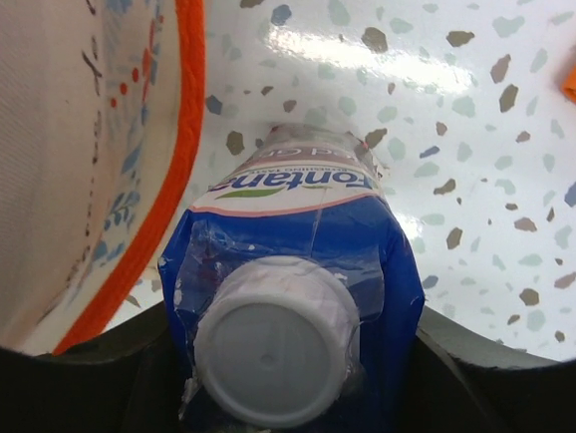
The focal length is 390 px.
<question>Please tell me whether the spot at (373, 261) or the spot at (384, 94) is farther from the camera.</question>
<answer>spot at (384, 94)</answer>
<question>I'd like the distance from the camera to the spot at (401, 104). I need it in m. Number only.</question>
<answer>0.304</answer>
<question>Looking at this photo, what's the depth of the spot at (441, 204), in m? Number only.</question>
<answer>0.329</answer>
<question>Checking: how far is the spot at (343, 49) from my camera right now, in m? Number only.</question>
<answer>0.293</answer>
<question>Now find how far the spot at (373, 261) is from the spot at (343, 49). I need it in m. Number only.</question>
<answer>0.250</answer>
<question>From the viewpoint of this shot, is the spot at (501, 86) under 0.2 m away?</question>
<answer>No.</answer>
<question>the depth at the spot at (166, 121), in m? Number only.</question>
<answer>0.298</answer>
